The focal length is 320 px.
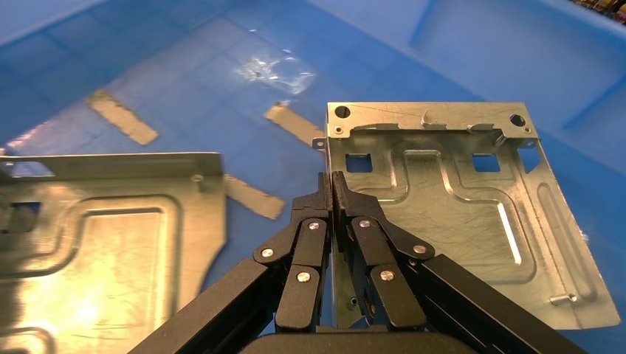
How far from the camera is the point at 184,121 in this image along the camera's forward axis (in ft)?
0.816

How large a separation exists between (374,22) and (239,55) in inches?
5.72

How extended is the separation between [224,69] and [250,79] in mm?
26

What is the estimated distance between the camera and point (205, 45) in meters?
0.294

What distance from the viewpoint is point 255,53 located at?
29.7 centimetres

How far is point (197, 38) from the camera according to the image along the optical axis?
0.297 m

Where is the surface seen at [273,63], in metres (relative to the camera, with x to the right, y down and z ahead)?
(-0.038, -0.107, 0.294)

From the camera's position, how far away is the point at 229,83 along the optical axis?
0.901ft

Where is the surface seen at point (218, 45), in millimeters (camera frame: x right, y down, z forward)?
(-89, -125, 295)

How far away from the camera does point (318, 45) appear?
0.312m

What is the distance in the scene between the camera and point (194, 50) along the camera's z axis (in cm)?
28.9

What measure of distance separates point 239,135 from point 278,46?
0.112 meters

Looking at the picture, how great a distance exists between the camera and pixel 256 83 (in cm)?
27.9

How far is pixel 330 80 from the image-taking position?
0.959 feet

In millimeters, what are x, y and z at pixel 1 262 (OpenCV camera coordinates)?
(-172, 45, 175)
